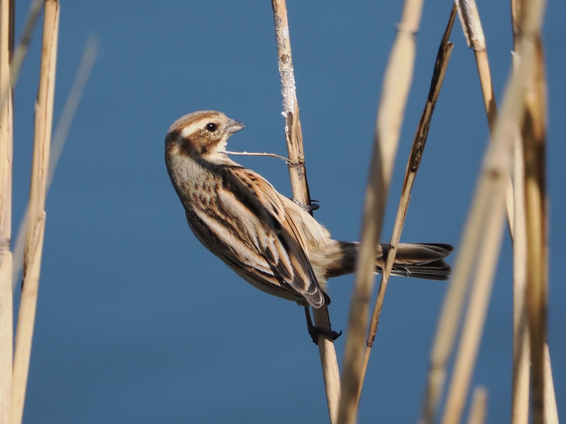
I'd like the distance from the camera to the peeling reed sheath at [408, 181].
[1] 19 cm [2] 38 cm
[2] 38 cm
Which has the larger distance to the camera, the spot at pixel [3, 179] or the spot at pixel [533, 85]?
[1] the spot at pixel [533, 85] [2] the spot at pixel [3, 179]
[2] the spot at pixel [3, 179]
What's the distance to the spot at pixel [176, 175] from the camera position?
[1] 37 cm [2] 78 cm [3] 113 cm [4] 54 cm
[4] 54 cm
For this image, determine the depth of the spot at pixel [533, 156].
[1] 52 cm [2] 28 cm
[2] 28 cm
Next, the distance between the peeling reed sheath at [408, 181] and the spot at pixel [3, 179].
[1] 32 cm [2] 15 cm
[2] 15 cm
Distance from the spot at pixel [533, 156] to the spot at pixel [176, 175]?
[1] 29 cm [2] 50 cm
[1] 29 cm
